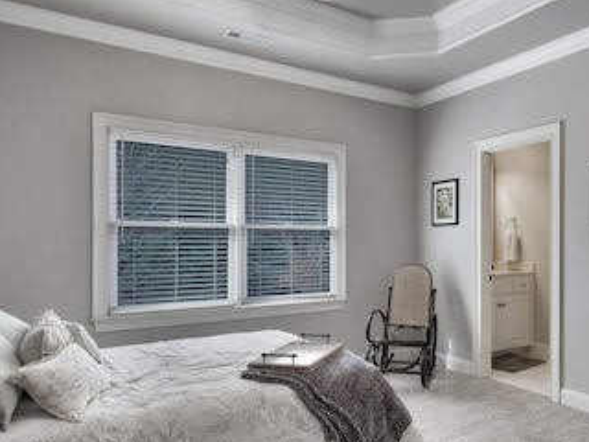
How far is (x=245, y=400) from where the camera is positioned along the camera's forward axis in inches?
87.0

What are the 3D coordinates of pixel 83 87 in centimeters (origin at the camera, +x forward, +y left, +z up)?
(394, 139, 89)

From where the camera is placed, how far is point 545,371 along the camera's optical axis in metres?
4.50

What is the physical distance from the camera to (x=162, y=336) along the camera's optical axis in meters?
4.03

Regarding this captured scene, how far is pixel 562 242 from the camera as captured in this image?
3535 mm

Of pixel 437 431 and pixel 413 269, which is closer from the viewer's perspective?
pixel 437 431

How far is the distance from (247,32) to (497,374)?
3661 millimetres

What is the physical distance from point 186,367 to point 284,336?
0.85 m

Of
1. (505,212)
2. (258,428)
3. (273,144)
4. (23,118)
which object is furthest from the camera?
(505,212)

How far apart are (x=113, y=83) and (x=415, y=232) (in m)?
2.97

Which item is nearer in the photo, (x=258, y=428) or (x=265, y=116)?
(x=258, y=428)

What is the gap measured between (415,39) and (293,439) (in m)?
3.27

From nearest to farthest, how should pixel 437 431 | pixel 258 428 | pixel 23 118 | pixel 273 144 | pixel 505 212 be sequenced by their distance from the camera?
pixel 258 428, pixel 437 431, pixel 23 118, pixel 273 144, pixel 505 212

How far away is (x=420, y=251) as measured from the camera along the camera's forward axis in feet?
16.7

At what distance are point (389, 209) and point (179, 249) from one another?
81.1 inches

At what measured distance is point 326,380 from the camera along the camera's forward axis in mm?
2415

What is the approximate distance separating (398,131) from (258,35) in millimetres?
1830

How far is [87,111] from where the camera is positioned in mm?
3936

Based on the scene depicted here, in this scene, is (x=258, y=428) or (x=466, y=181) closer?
(x=258, y=428)

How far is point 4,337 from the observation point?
7.72 feet

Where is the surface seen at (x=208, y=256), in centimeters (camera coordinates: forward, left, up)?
(425, 64, -31)

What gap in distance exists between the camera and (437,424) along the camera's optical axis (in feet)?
10.5

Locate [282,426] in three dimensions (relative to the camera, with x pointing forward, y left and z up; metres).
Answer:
(2.23, 0.04, -0.93)
